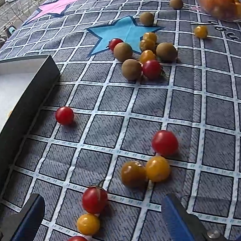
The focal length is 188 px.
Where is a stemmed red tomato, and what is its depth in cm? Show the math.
Pixel: (94, 200)
Edge pixels: (82, 195), (106, 205)
Apparent span = sqrt((106 - 82)^2 + (205 - 195)^2) = 26 px
Physical span ≈ 2.1 cm
Depth = focal length * physical span / apparent span = 188 * 2.1 / 26 = 15.2 cm
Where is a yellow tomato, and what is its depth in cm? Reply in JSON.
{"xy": [88, 224], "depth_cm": 14.5}
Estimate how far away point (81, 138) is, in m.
0.198
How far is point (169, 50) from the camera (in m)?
0.198
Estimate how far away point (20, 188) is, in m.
0.194
